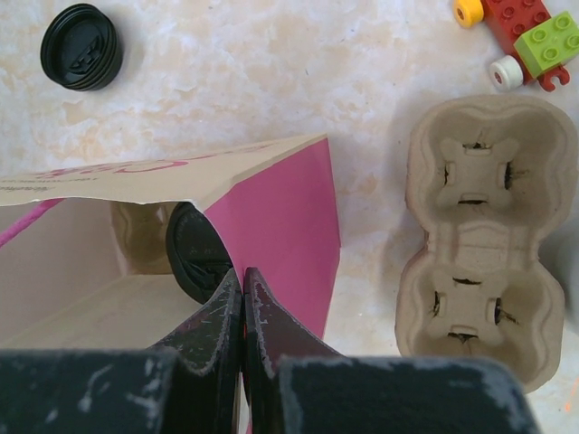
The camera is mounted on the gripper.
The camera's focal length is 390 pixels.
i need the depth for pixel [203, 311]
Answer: 96 millimeters
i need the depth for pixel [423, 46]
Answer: 366 millimeters
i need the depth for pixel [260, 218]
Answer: 171 millimeters
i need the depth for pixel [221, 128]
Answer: 408 millimeters
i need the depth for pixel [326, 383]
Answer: 32 millimeters
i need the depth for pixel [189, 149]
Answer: 416 millimeters
